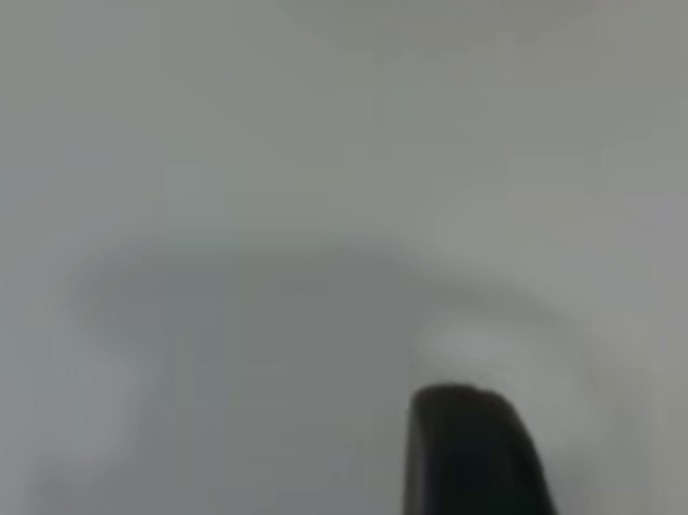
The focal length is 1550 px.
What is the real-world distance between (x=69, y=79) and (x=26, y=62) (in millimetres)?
14

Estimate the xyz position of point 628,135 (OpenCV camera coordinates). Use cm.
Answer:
(7.7, -3.4, 43.7)

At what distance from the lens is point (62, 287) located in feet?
1.44

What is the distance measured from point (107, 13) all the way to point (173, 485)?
0.14 meters

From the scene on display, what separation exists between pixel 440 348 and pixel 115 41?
126mm

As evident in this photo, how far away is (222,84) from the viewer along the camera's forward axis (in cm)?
43.9

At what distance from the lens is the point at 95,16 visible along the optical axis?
0.44 meters

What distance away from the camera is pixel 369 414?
43.8 centimetres

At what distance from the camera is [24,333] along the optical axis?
440 mm

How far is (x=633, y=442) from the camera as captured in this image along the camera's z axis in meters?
0.44

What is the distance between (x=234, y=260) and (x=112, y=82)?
6.2 cm

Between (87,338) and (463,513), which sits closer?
(463,513)

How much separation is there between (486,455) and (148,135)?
0.34 m

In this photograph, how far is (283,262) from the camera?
439 millimetres

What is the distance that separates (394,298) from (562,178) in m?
0.06

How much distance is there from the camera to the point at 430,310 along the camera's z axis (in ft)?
1.44

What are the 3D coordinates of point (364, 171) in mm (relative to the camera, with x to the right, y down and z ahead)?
(6, -24, 438)

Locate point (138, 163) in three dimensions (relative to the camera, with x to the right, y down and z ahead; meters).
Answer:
(-0.058, -0.027, 0.440)

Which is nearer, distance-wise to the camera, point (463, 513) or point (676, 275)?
point (463, 513)

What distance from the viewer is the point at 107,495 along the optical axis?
44.0cm
